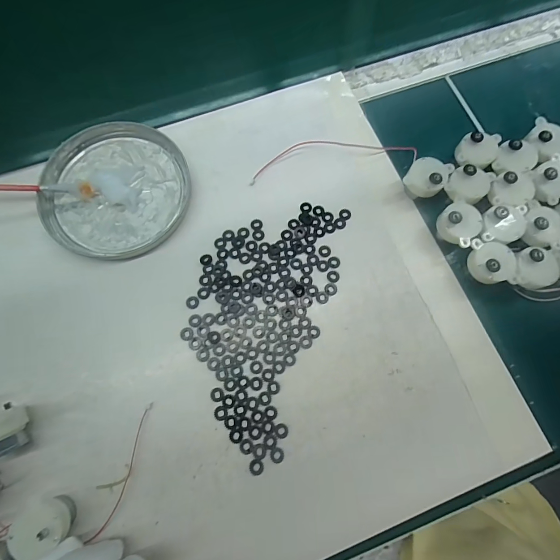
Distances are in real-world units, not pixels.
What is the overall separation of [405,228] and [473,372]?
0.429 ft

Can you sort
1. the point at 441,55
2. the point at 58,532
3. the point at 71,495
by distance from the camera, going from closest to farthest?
the point at 58,532 < the point at 71,495 < the point at 441,55

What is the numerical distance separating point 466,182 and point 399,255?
0.081 metres

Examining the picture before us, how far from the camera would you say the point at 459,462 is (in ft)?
0.773

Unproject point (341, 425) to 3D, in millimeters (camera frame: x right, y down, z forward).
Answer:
(46, 110, 243)

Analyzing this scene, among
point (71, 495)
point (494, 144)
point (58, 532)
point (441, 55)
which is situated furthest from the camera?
point (441, 55)

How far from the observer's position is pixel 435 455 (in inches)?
9.33

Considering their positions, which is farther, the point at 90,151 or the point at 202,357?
the point at 90,151

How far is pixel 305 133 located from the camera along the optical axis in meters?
0.317

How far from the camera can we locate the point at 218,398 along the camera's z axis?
9.77 inches

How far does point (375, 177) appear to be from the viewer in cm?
29.9

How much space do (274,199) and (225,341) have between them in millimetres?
134

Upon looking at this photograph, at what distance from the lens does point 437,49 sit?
34.1 cm

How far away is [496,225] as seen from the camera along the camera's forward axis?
0.263 meters

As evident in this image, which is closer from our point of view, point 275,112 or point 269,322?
point 269,322

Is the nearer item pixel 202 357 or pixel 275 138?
pixel 202 357

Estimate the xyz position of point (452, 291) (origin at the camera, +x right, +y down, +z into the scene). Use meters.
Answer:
(0.146, 0.010, 0.273)

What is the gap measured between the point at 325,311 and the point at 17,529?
0.250m

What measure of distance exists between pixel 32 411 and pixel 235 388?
0.494 ft

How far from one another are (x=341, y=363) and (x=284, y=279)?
0.269ft

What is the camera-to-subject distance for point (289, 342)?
261 mm

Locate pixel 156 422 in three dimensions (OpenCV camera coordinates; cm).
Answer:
(-9.3, 10.8, 24.3)

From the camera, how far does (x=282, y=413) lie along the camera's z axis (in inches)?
9.73
